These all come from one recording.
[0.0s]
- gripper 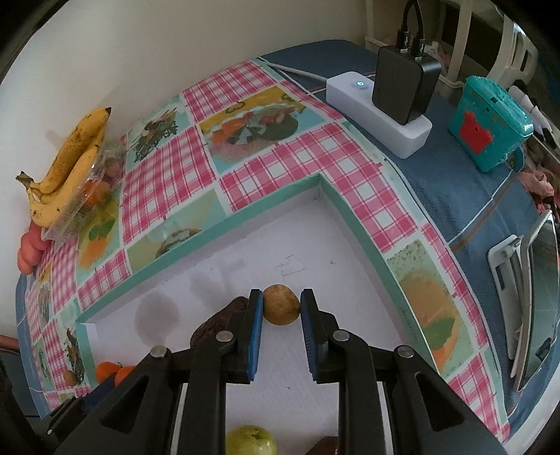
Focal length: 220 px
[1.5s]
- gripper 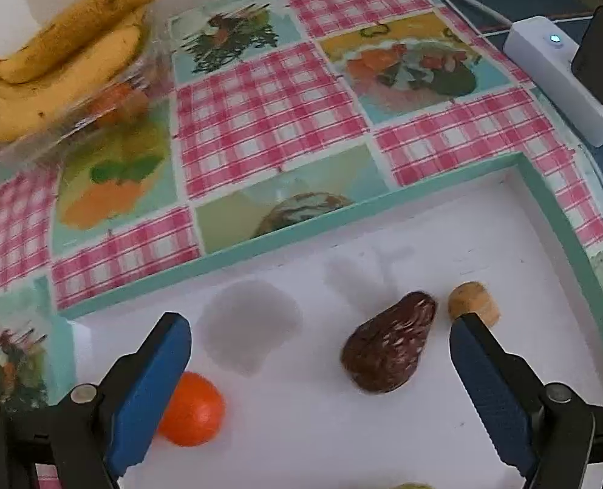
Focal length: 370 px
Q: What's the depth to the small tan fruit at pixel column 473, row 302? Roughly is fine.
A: ~159 millimetres.
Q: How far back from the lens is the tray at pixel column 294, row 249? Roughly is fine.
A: ~197 millimetres.
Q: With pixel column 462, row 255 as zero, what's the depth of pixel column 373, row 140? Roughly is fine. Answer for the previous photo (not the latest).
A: ~46 millimetres.
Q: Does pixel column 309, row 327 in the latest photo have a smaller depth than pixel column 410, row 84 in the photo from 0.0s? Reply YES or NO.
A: NO.
